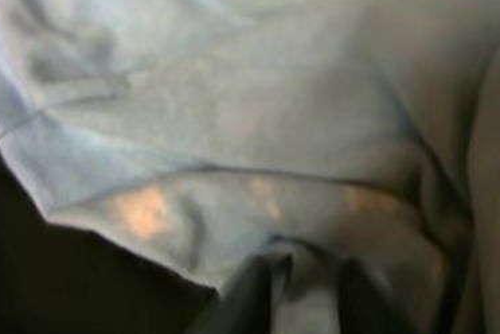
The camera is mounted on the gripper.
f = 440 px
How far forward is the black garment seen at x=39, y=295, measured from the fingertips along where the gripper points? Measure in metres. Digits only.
0.019
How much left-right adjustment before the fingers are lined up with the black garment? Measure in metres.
left 0.075
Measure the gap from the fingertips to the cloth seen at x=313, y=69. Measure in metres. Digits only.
0.046
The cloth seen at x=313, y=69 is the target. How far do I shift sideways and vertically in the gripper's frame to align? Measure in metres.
right 0.003 and up 0.041
